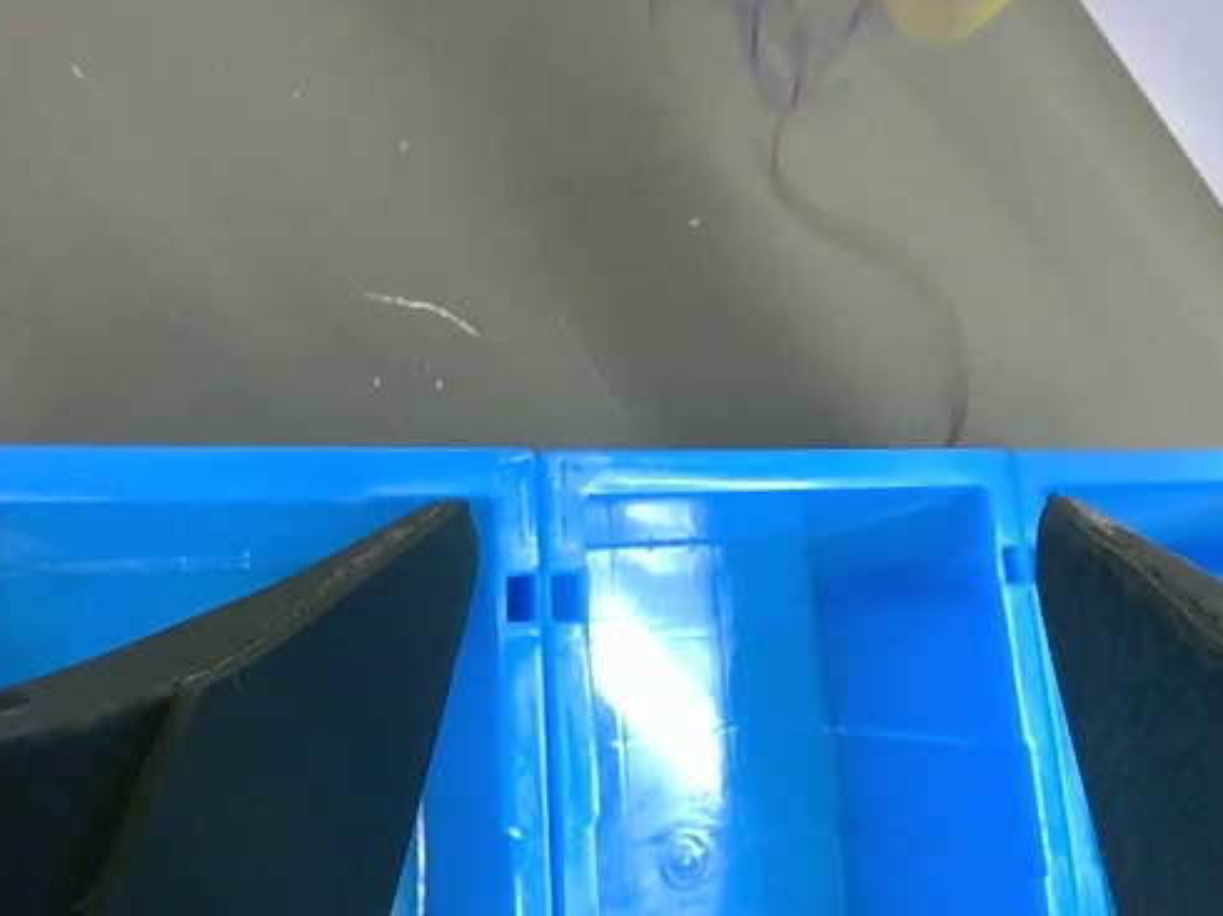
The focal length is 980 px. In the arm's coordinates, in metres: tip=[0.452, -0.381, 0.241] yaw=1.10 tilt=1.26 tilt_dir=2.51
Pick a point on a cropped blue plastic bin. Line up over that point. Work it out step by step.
Cropped blue plastic bin: at (71, 552)
Spot straight below the gripper: (565, 610)
Offset right in the image ≈ -0.116 m
Offset up in the image ≈ 0.016 m
Image right, in the arm's axes = (cos(yaw), sin(yaw)) = (cos(1.10), sin(1.10)) = (0.454, 0.891)
Image up, in the arm's axes = (-sin(yaw), cos(yaw)) = (-0.891, 0.454)
Move = offset right × image right + offset up × image up = -0.116 × (0.454, 0.891) + 0.016 × (-0.891, 0.454) = (-0.067, -0.096) m
New position = tip + move = (0.452, -0.381) + (-0.067, -0.096) = (0.385, -0.477) m
Length of the move = √((-0.067)² + (-0.096)²) = 0.117 m
Lined up before the move (within 0.02 m)? 0.117 ≥ 0.02, so no
